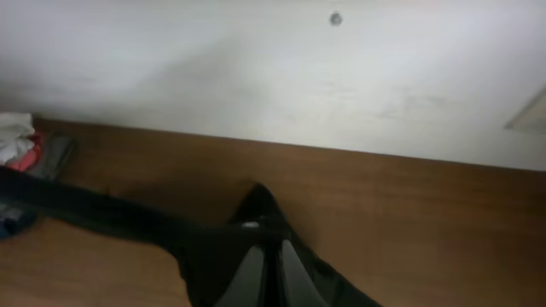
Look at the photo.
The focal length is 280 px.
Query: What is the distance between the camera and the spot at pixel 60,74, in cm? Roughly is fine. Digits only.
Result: 63
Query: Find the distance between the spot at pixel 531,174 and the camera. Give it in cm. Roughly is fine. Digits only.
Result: 60
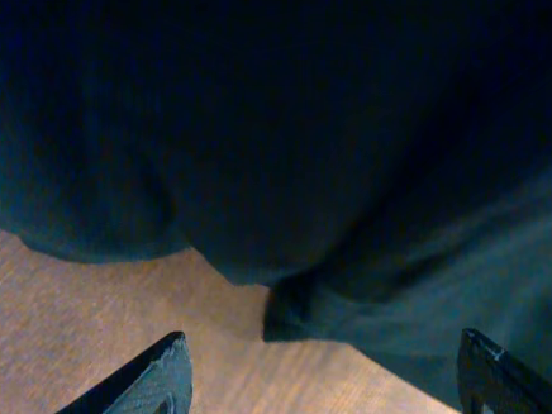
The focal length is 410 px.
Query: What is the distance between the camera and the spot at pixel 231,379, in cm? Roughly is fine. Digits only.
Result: 22
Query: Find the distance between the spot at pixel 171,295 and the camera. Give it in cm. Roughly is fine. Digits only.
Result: 23
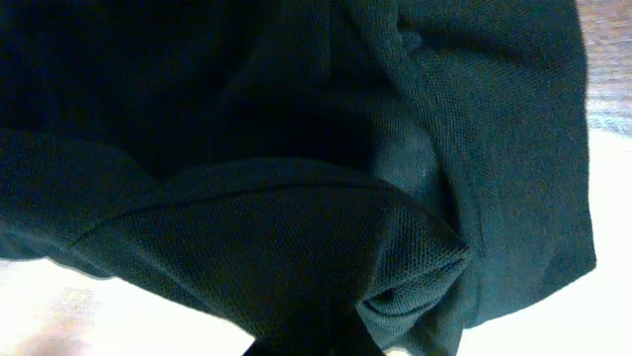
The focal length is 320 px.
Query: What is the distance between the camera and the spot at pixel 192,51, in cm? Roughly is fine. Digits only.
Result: 15
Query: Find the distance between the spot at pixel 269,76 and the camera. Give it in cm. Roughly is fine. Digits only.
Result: 13
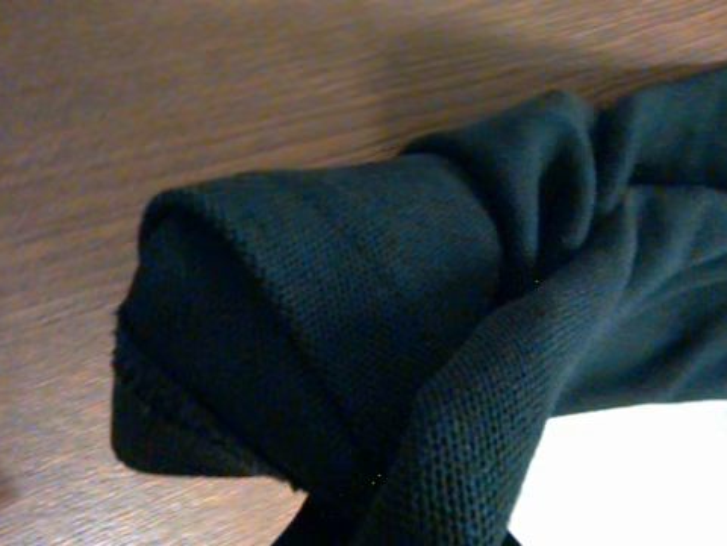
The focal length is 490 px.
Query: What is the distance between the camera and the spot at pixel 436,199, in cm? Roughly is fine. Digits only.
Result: 12
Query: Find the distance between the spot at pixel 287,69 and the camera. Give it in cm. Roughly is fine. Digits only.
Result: 18
